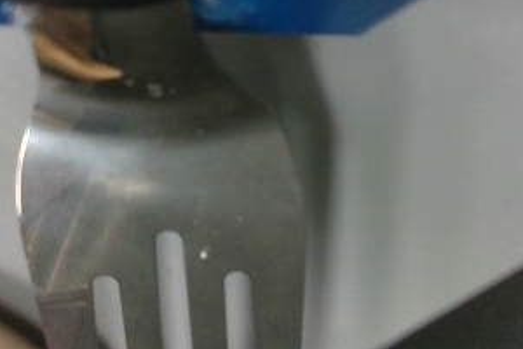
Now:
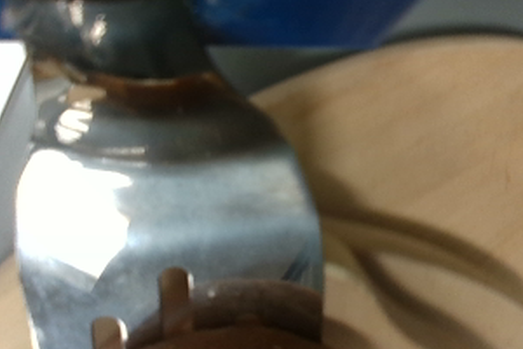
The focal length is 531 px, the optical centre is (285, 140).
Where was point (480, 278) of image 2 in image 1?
out of view
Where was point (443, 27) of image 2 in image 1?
out of view
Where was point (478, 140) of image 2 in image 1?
out of view
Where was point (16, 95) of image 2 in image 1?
out of view
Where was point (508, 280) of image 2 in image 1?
out of view
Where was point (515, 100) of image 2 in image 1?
out of view
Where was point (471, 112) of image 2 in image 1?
out of view
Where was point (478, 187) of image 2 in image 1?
out of view
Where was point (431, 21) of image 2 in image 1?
out of view
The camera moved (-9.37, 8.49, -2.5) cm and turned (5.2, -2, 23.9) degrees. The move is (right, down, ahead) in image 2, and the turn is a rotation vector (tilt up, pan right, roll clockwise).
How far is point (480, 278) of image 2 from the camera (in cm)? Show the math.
Match in image 1: out of view, so can't triangulate
Depth by eye ~ 11.3 cm
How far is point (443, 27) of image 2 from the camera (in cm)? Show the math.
Match in image 1: out of view, so can't triangulate
Depth by eye ~ 12.8 cm
